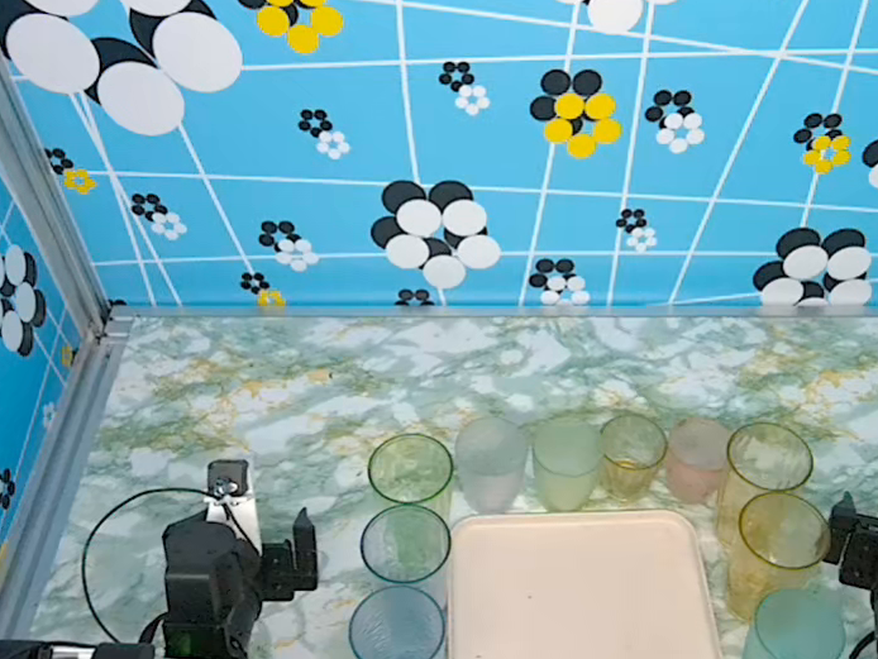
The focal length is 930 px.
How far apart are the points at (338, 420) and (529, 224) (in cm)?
34.3
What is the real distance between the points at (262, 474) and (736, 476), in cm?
52.9
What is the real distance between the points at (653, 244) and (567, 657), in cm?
55.1
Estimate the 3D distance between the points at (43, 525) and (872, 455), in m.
0.956
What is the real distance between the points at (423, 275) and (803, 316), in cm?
50.8
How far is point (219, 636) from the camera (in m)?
0.736
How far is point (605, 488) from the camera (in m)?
1.037
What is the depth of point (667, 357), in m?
1.178
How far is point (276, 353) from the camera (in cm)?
118.7
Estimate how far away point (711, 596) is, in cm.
95.4
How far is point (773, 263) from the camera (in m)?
1.221
